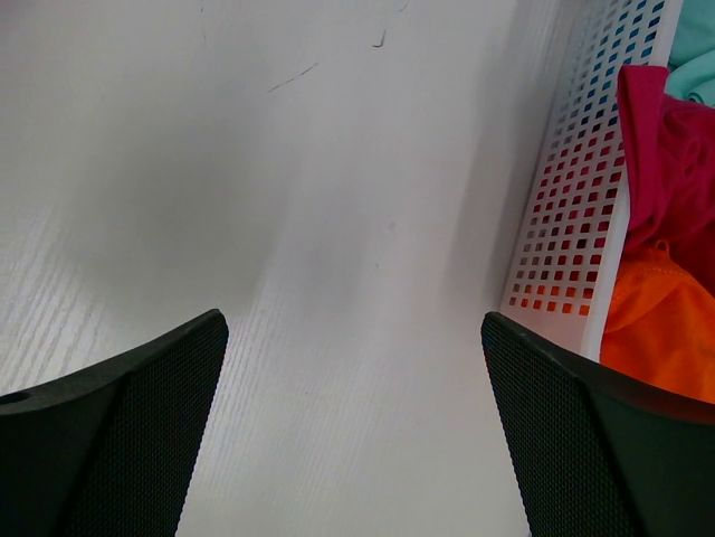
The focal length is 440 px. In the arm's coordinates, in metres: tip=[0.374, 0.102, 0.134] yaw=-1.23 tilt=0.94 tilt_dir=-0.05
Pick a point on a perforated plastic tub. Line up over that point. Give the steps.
Perforated plastic tub: pixel (574, 224)
Going straight down, the gripper lands at: (259, 292)
Offset right in the picture ≈ 0.188 m
Offset up in the picture ≈ 0.043 m
Picture right, in the arm's axes = (cos(yaw), sin(yaw)) = (cos(-1.23), sin(-1.23)) = (0.334, -0.942)
Picture up, in the arm's axes = (-sin(yaw), cos(yaw)) = (0.942, 0.334)
Move = offset right · picture right + offset up · picture up = 0.188 · (0.334, -0.942) + 0.043 · (0.942, 0.334) = (0.103, -0.163) m
New position = tip + move = (0.374, 0.102) + (0.103, -0.163) = (0.477, -0.061) m
Length of the move = √(0.103² + (-0.163)²) = 0.193 m
Lined up already (within 0.02 m)? 0.193 ≥ 0.02, so no
